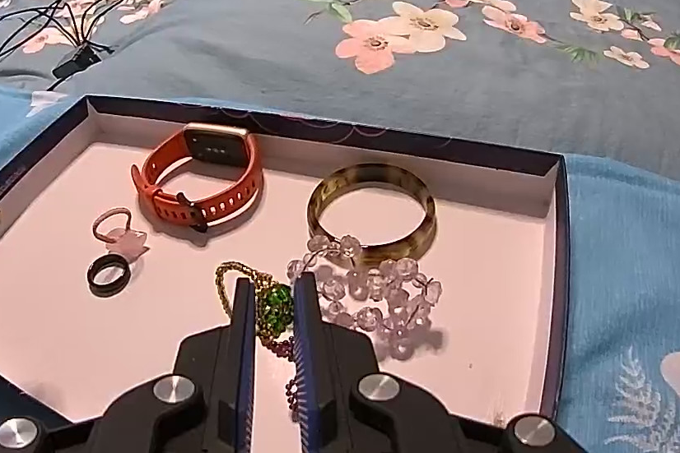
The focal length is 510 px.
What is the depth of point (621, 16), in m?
0.590
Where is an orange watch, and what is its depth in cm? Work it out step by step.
Location: (206, 143)
Edges: (147, 211), (255, 139)
Span in pixels = √((255 - 147)² + (211 - 139)²) = 130 px
Physical span ≈ 6.9 cm
Depth = focal length · physical span / span in pixels = 510 · 6.9 / 130 = 27.1 cm
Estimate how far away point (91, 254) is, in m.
0.255
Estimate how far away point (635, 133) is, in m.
0.361
